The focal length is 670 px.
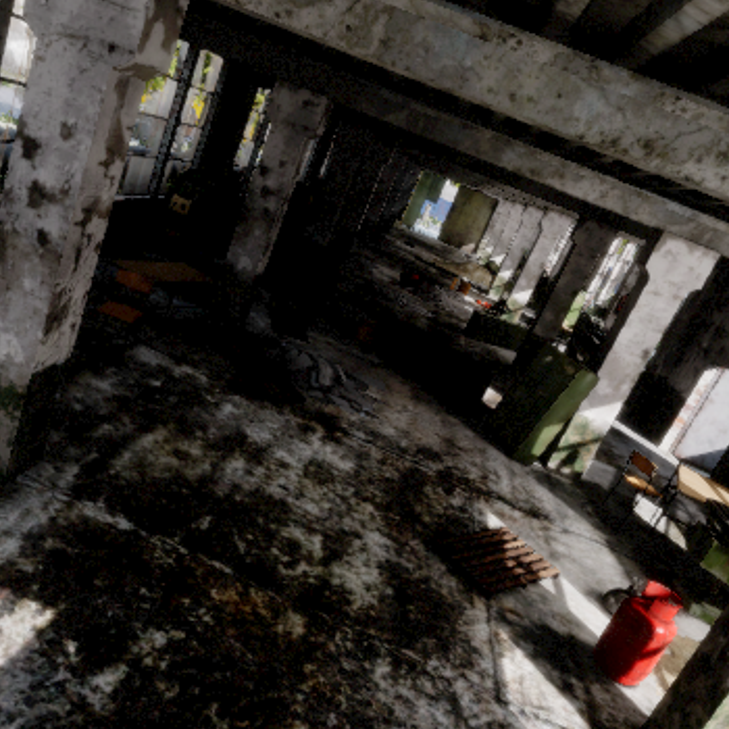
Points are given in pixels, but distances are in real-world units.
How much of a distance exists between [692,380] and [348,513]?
10.8 metres

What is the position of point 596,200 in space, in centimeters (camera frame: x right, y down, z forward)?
(330, -235, 985)

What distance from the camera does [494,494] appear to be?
9042 millimetres

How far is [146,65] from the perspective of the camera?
4.39 meters

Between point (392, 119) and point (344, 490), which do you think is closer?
point (344, 490)

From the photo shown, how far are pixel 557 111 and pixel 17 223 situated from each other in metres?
3.68

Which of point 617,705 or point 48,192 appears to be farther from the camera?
point 617,705

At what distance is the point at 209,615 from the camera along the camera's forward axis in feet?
15.8

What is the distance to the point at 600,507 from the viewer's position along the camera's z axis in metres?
10.2

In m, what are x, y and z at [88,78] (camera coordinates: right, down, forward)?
(-1.83, -1.89, 4.26)

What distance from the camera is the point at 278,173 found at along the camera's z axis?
33.4 feet

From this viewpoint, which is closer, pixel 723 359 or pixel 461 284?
pixel 723 359

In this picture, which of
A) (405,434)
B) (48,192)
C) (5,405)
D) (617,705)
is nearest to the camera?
(48,192)

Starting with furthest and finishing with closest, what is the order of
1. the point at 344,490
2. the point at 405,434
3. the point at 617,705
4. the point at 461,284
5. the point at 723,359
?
the point at 461,284
the point at 723,359
the point at 405,434
the point at 344,490
the point at 617,705

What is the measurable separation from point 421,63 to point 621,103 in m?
1.19

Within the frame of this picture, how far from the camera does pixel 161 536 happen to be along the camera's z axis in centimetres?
541

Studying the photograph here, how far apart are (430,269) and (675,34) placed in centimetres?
2558

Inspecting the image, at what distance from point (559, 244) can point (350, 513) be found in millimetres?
33681

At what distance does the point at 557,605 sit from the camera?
23.1 ft

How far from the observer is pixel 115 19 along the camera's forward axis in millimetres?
4142

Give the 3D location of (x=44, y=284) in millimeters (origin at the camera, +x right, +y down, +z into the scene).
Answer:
(-2321, -580, 4653)

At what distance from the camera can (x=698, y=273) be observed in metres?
9.83

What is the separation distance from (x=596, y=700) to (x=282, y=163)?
8.00 meters
